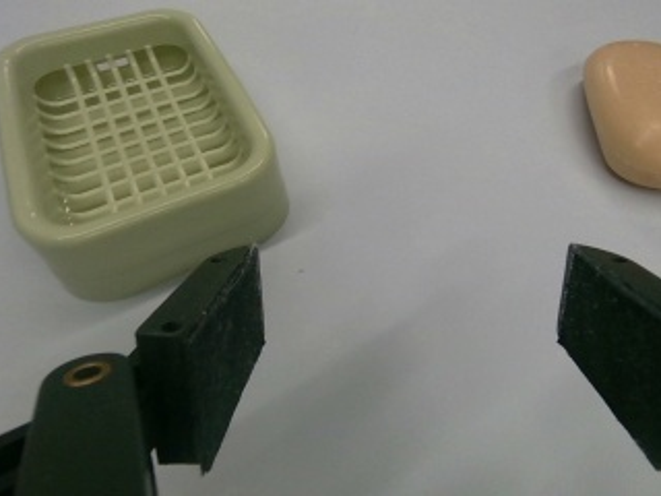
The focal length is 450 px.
* **camera range to the soap seen at column 657, row 114 (centimetres):** 17.5
* **the dish seen at column 259, row 164 depth from viewpoint (centimetres):** 15.4
* **point column 457, row 50 depth (from camera) (centimetres):** 24.5
* **viewer distance to point column 191, row 325 (centimetres):** 7.0
* **point column 209, row 432 depth (from camera) (centimetres):** 7.4
* **point column 166, row 207 distance from lens (centimetres):** 14.4
